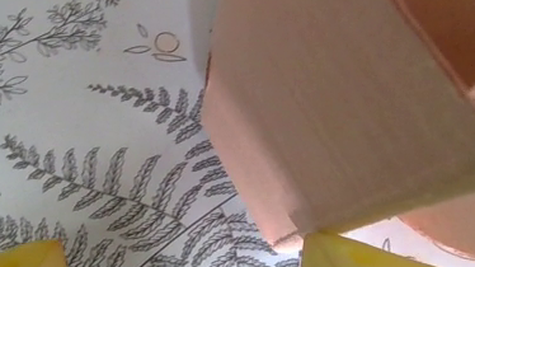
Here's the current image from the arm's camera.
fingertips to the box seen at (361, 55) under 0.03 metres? No
